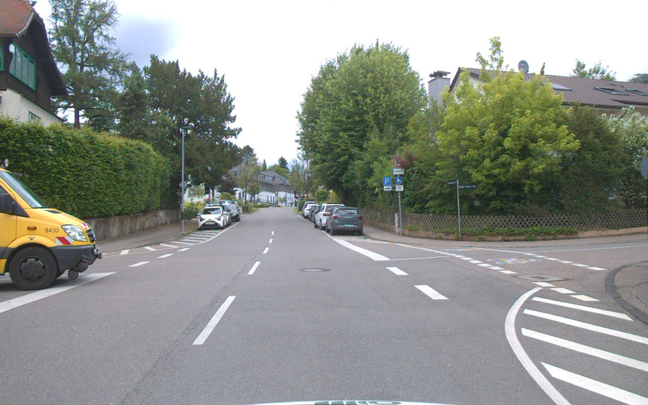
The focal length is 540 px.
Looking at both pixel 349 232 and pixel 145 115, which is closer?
pixel 349 232

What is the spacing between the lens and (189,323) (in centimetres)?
690

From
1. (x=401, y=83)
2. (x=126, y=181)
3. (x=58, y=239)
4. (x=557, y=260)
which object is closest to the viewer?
(x=58, y=239)

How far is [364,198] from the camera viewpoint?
1668 inches

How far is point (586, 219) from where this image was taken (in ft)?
77.8

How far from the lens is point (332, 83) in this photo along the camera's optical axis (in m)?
45.1

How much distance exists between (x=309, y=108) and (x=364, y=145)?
10.6m

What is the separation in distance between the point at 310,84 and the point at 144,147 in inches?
907

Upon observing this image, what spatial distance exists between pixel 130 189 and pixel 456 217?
16.4 metres

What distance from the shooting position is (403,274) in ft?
38.2

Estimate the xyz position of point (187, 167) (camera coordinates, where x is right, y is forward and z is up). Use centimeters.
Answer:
(-999, 3830, 210)

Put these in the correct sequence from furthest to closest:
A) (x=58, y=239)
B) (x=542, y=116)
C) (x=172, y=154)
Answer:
(x=172, y=154) → (x=542, y=116) → (x=58, y=239)

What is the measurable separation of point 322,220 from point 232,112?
14.1m

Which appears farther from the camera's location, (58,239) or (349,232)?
(349,232)

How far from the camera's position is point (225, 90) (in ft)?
149

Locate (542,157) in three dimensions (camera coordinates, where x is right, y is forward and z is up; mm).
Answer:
(9004, 23066, 1670)

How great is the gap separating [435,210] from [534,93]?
23.3 feet

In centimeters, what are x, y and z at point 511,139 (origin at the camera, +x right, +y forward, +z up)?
(783, 2341, 246)

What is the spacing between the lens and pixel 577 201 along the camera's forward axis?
77.5 feet

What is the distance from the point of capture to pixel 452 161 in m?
25.6

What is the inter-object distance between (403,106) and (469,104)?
17.1 m

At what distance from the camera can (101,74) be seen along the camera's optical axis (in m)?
49.3

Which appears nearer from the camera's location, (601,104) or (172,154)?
(601,104)
